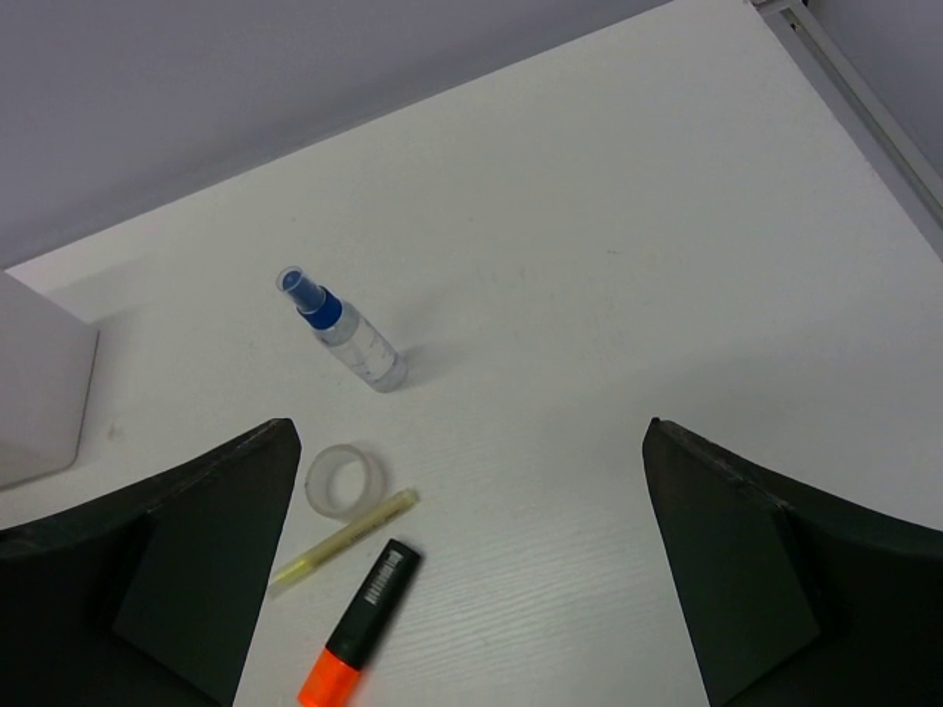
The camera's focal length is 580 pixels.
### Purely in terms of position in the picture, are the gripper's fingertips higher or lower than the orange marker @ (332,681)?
Higher

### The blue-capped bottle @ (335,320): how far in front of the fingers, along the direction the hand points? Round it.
16 centimeters

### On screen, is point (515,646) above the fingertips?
Nope

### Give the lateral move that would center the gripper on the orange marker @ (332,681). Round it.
Left by 8 centimeters

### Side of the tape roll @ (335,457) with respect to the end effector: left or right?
Left

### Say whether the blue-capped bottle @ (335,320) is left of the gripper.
Yep

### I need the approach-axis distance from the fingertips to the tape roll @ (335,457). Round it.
13 centimeters

